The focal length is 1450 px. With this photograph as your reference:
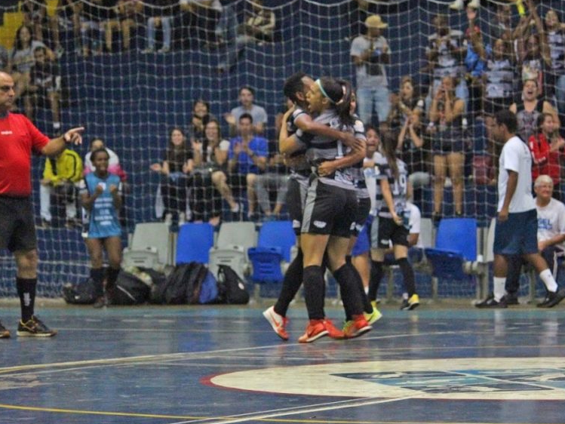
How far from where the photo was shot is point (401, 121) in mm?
19066

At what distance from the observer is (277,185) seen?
63.3 ft

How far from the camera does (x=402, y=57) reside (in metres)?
21.0

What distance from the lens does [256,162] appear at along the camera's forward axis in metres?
19.3

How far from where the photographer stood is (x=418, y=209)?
17118mm

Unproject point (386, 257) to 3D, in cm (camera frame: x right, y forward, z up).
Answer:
(121, 1682, -53)

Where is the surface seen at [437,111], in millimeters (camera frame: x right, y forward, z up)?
(2011, 18837, 1310)

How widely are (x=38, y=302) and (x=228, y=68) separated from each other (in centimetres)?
570

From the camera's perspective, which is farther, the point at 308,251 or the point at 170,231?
the point at 170,231

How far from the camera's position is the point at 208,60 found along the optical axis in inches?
877

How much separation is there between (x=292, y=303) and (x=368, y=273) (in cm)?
276

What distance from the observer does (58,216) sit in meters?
20.9

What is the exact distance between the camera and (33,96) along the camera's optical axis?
22161 millimetres

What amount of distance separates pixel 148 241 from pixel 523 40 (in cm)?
557

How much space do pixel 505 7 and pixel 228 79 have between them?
4.65 meters

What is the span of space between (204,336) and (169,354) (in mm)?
2029

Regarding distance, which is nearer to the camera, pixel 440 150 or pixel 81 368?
pixel 81 368

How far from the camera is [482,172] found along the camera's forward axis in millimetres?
18645

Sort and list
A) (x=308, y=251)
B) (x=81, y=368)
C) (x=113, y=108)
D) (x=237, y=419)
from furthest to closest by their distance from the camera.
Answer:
1. (x=113, y=108)
2. (x=308, y=251)
3. (x=81, y=368)
4. (x=237, y=419)

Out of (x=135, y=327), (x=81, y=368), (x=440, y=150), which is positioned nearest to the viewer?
(x=81, y=368)

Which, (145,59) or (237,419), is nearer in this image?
(237,419)

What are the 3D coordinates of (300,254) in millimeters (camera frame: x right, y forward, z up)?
(128, 10223, -301)

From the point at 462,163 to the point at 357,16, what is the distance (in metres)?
3.86
